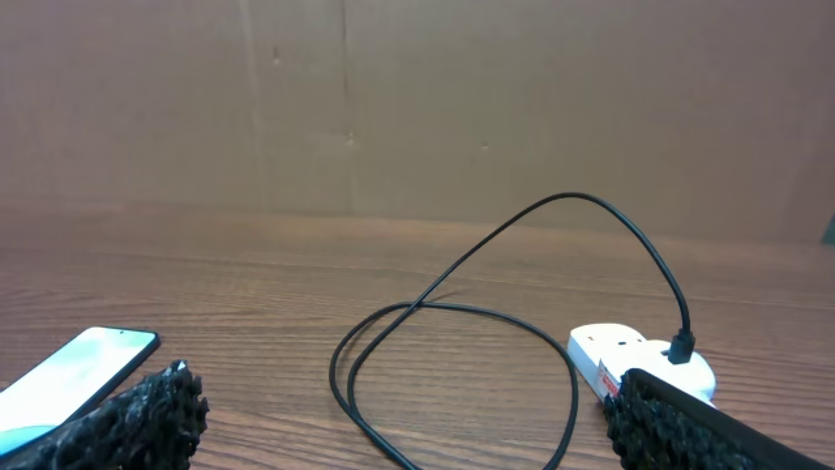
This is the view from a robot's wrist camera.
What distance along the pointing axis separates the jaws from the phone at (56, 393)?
The phone at (56, 393) is 16.5 centimetres ahead.

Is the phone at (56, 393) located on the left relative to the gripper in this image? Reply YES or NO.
YES

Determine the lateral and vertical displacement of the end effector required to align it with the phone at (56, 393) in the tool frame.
Move 27.2 centimetres to the left and 17.1 centimetres down.

